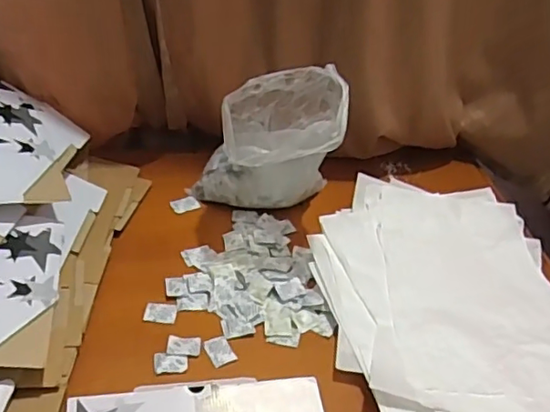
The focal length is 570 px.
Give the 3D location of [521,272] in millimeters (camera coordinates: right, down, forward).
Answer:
(349, 95, 821)

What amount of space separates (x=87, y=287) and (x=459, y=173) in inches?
27.51

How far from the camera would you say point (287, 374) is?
0.678 metres

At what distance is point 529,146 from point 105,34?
76.6 centimetres

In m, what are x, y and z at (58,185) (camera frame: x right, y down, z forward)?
(-0.274, -0.027, 0.717)

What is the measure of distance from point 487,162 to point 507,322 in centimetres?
48.5

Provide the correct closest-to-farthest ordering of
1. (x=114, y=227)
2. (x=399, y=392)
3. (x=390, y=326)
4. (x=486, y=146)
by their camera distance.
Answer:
(x=399, y=392)
(x=390, y=326)
(x=114, y=227)
(x=486, y=146)

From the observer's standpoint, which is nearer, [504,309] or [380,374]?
[380,374]

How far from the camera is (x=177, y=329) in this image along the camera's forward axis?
2.330 feet

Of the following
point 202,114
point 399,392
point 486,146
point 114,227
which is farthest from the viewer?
point 486,146

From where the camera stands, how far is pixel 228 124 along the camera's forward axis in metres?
0.735

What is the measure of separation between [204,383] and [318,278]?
0.703 ft

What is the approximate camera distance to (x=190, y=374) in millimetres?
665

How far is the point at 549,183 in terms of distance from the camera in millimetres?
1148

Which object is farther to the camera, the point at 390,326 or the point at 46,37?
the point at 46,37

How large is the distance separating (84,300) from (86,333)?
0.149ft

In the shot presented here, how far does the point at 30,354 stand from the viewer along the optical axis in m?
0.597

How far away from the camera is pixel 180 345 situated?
0.690 metres

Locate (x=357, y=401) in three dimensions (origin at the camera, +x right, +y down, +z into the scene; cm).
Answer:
(9.4, 22.5, 65.4)

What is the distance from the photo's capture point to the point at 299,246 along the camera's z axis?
2.767 feet

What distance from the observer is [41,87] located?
86.5 centimetres

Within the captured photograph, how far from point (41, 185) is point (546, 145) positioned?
87.7 centimetres

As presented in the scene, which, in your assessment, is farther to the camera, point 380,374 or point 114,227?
point 114,227
